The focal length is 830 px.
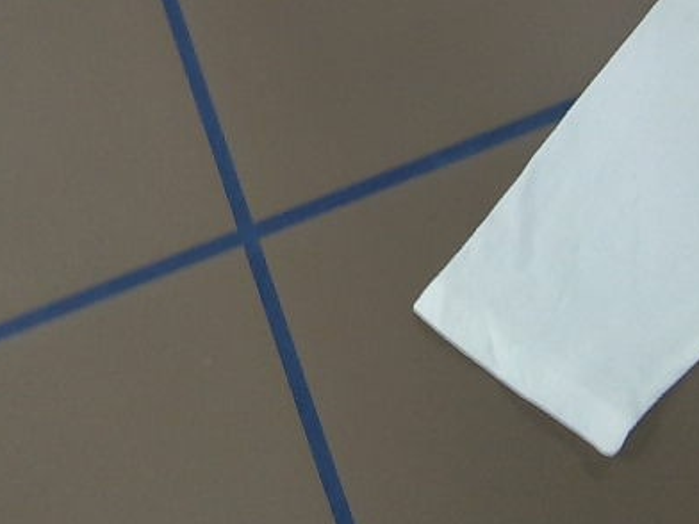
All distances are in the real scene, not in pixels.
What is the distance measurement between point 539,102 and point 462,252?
98mm

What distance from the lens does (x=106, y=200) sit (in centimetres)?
49.6

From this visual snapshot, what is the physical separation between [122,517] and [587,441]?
26.0 centimetres

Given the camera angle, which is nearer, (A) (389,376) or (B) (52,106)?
(A) (389,376)

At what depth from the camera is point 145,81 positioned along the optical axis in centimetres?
50.2

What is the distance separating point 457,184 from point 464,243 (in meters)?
0.034

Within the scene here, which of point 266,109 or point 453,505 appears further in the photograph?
point 266,109

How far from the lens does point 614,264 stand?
460 millimetres

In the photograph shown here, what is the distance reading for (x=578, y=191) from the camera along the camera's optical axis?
1.531ft

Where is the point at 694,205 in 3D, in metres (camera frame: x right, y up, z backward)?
(0.192, 0.031, -0.459)

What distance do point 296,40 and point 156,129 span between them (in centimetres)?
10.1

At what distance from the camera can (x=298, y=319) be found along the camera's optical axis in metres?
0.476

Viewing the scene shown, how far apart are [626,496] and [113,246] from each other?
319mm

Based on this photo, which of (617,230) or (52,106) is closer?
(617,230)

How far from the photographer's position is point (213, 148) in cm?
49.2

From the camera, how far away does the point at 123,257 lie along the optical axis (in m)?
0.491

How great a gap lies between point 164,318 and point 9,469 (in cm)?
12.3

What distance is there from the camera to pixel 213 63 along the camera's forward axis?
499 millimetres

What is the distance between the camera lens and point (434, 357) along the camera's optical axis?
466 millimetres

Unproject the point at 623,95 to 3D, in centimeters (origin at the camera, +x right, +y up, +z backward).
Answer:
(15.7, 9.6, -47.0)

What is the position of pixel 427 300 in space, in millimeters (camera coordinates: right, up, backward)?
(44, -21, -468)
